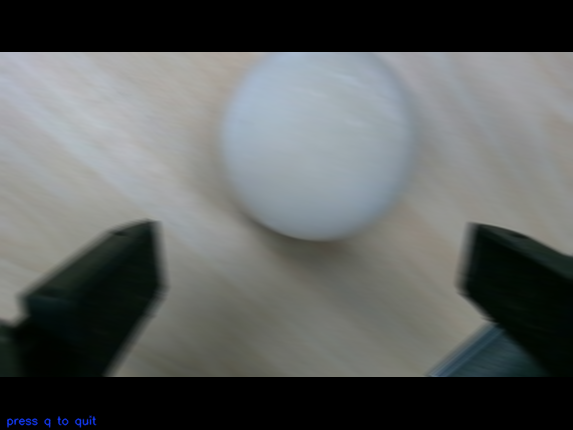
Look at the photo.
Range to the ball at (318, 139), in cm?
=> 9.4
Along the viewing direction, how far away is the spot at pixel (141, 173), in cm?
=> 13.3
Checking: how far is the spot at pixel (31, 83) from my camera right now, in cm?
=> 12.3
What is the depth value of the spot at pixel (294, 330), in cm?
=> 15.4
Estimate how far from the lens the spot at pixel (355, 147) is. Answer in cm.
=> 9.5
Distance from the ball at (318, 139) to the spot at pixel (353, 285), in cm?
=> 8.2
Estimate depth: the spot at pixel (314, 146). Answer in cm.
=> 9.5
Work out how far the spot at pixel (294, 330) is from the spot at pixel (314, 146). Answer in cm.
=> 9.9
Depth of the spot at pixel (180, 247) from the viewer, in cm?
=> 14.2
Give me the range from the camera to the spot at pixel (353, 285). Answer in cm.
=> 14.8
